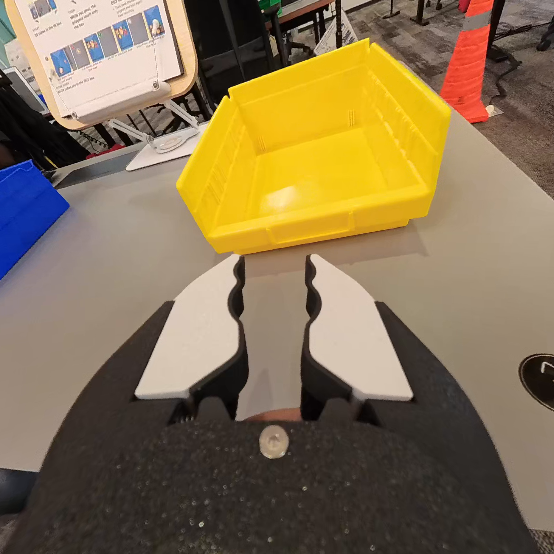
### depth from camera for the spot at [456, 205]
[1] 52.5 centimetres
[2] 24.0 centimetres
2

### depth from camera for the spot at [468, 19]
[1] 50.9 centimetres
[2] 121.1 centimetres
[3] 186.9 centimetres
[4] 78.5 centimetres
2

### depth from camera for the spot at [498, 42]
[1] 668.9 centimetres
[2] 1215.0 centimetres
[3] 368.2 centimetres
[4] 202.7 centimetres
4

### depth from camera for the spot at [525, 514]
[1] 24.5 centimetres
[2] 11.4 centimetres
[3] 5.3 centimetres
2

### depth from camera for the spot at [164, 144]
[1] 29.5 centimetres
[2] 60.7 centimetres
2

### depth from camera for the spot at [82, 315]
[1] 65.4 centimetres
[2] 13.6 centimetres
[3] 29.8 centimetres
3

